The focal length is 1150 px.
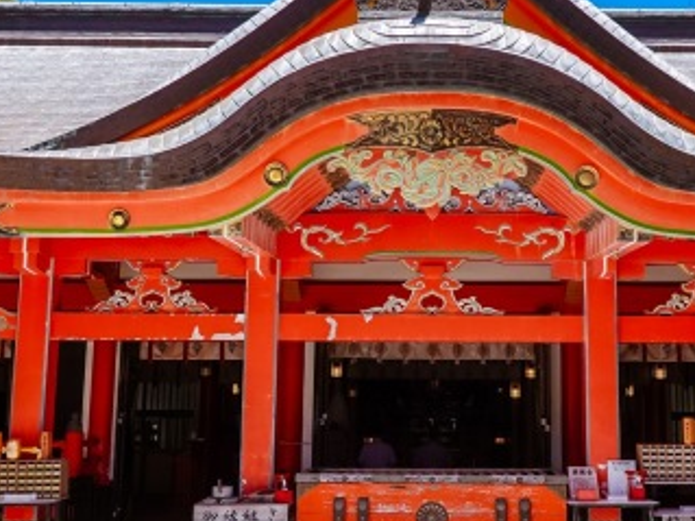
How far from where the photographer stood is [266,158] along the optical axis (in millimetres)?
9688

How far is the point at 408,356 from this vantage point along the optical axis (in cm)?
1347

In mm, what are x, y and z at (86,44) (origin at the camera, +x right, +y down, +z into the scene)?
(-3482, -2885, 15518)

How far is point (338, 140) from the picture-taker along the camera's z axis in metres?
9.72

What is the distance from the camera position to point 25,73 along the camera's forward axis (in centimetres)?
1452

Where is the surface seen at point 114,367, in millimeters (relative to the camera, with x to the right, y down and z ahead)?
(-2763, 1259, 14065)

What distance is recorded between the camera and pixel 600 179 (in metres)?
9.69

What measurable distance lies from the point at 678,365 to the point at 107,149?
7.79 meters

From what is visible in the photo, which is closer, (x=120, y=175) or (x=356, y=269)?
(x=120, y=175)

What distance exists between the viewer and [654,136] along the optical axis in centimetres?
928

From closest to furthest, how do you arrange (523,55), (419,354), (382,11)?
1. (523,55)
2. (382,11)
3. (419,354)

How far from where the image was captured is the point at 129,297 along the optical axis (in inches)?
443

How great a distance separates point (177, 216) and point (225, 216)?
474 millimetres

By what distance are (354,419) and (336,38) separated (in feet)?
21.4

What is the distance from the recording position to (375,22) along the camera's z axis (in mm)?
9479

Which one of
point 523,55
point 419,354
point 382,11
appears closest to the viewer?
point 523,55

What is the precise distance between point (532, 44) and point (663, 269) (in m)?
5.17

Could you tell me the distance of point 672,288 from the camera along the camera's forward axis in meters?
13.4

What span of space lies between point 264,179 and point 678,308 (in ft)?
13.8

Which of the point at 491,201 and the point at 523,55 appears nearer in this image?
the point at 523,55

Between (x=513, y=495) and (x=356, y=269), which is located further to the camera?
(x=356, y=269)

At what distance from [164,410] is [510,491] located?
600 cm

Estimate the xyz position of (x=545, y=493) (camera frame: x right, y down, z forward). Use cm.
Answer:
(174, 204, 1017)
